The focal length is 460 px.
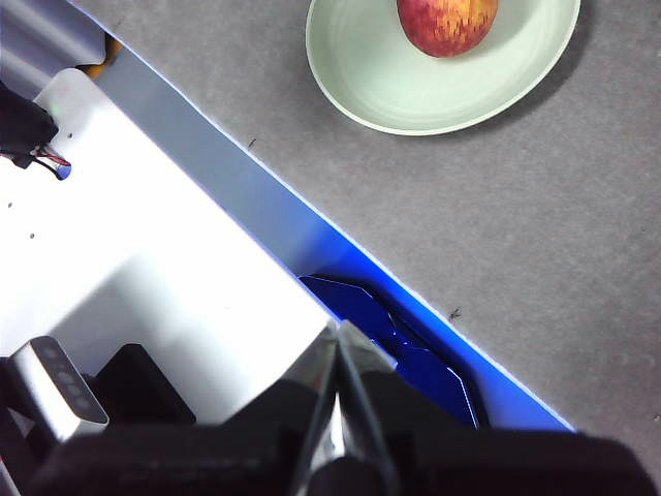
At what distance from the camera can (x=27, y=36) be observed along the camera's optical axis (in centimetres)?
134.5

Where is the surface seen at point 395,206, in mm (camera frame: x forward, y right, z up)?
(348, 42, 30)

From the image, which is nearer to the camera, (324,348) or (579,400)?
(324,348)

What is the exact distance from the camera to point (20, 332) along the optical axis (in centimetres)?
42.9

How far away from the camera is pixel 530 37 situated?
337 mm

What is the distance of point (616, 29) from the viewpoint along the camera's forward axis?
324 millimetres

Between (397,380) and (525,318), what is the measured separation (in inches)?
9.20

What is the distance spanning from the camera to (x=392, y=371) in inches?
4.03

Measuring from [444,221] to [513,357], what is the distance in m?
0.102

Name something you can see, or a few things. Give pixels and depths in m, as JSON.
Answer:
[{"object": "apple", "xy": [446, 23], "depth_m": 0.313}, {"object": "plate", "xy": [392, 83], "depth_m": 0.369}]

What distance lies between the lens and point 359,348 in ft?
0.370

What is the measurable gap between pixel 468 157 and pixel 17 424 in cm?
33.7

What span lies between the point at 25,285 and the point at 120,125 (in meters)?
0.175

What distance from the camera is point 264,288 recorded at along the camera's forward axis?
1.188 feet

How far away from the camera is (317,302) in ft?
1.150

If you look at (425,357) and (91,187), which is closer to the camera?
(91,187)

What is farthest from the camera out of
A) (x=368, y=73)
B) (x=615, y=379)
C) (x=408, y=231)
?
(x=368, y=73)

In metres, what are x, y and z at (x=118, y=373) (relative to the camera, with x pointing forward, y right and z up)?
(0.373, -0.176, -0.101)
